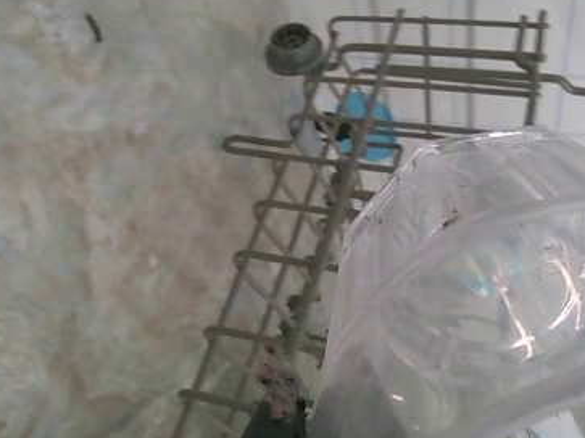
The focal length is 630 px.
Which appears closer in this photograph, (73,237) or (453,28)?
(73,237)

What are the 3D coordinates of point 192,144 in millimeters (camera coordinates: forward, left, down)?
(327, 51, -39)

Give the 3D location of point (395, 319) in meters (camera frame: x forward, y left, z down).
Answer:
(0.092, -0.015, 0.015)

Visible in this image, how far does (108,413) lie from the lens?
0.285 meters

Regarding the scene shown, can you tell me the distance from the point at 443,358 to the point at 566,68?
0.434 meters

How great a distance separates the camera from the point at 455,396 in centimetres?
7.4

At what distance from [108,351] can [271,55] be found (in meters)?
0.195

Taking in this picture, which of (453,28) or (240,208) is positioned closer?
(240,208)

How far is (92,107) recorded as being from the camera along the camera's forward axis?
9.73 inches

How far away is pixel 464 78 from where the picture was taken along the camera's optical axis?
0.327 meters

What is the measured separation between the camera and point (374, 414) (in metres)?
0.077

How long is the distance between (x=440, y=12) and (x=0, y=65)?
327 millimetres

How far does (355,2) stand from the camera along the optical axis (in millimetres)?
455

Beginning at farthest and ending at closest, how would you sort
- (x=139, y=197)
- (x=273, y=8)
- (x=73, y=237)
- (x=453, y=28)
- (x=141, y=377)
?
1. (x=453, y=28)
2. (x=273, y=8)
3. (x=141, y=377)
4. (x=139, y=197)
5. (x=73, y=237)

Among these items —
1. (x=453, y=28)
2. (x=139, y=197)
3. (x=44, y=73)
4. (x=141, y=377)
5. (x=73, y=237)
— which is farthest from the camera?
(x=453, y=28)

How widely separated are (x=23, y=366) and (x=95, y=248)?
0.054m

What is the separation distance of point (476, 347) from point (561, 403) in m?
0.015

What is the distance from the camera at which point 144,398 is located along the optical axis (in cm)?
31.1

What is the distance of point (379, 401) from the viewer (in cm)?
7.8

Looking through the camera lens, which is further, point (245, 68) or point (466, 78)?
point (245, 68)

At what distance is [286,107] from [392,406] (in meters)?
0.386

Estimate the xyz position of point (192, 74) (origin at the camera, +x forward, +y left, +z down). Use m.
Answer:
(0.318, 0.050, -0.073)

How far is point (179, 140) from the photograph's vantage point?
0.314m
